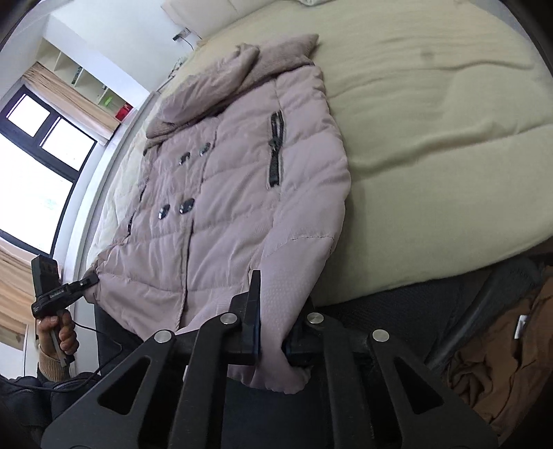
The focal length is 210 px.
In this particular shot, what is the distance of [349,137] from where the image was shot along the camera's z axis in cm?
24.7

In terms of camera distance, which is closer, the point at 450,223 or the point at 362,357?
the point at 362,357

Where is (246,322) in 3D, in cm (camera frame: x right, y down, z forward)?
(-1.0, 3.8, 8.1)

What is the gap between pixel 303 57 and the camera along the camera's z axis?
1.078ft

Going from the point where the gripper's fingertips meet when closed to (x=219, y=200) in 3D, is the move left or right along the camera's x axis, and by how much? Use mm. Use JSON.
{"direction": "left", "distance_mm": 69}

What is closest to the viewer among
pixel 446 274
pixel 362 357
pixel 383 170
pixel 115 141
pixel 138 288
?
pixel 362 357

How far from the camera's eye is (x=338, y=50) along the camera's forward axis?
34.9 cm

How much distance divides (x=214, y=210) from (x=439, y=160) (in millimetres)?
280

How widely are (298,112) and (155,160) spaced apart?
398 mm

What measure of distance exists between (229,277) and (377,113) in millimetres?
281

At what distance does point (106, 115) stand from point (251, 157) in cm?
282.3

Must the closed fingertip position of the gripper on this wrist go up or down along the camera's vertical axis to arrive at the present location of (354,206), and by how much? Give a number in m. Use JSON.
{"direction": "up", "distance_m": 0.059}

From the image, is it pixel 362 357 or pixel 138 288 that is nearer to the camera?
pixel 362 357

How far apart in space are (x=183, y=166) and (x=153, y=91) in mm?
2278

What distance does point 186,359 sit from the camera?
2.54 inches

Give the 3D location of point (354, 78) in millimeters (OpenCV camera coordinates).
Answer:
(138, -249, 280)

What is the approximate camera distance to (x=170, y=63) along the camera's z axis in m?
1.784

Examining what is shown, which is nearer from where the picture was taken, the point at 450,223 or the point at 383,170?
the point at 450,223

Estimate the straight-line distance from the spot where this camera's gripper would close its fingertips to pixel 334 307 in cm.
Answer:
8.6

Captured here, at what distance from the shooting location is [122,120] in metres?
2.033

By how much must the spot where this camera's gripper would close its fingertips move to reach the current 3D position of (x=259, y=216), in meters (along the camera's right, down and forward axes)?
(-0.015, -0.049, 0.107)

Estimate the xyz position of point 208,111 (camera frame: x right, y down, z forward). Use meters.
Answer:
(-0.147, -0.269, 0.433)

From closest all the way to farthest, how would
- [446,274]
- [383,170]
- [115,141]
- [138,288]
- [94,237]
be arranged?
[446,274], [383,170], [138,288], [94,237], [115,141]

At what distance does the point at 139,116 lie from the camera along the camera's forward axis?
165.0cm

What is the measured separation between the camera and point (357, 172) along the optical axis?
22.3 centimetres

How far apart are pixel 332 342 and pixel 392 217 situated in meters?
0.159

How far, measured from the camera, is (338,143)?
205mm
